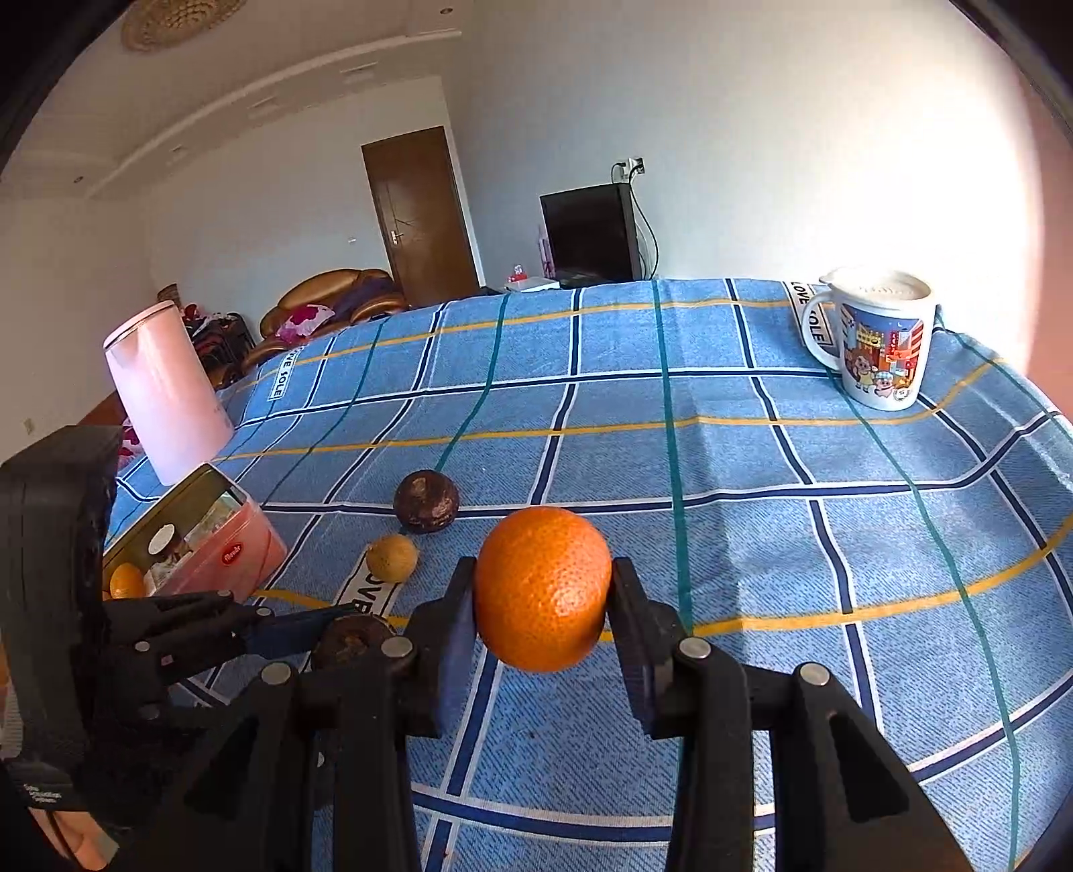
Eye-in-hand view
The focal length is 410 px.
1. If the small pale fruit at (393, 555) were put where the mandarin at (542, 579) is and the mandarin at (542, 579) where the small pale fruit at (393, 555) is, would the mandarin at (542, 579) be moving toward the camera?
No.
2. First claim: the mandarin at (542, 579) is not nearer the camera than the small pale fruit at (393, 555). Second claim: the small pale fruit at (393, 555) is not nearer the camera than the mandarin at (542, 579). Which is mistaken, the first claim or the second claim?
The first claim.
